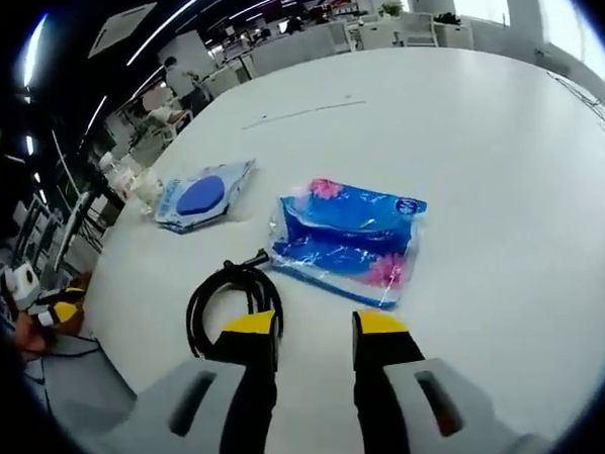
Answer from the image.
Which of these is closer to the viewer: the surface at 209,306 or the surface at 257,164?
the surface at 209,306
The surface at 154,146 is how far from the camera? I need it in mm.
about 3649 mm
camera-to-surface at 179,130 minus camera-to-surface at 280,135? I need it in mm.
about 1811 mm
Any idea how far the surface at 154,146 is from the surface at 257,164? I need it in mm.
about 4911 mm
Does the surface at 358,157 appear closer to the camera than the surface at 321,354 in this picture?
no
